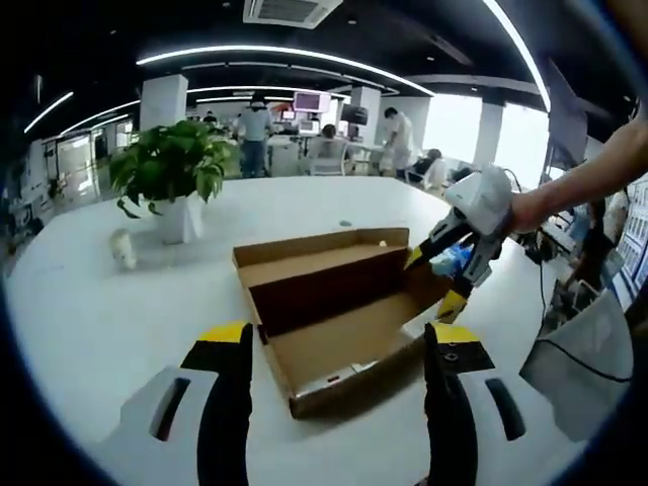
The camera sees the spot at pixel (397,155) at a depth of 3.38 m.
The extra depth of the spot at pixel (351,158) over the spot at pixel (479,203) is 3.93 m.
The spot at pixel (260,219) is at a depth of 0.62 m.
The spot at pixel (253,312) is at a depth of 0.23 m.
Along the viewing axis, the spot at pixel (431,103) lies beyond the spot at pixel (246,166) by 2.17 m.
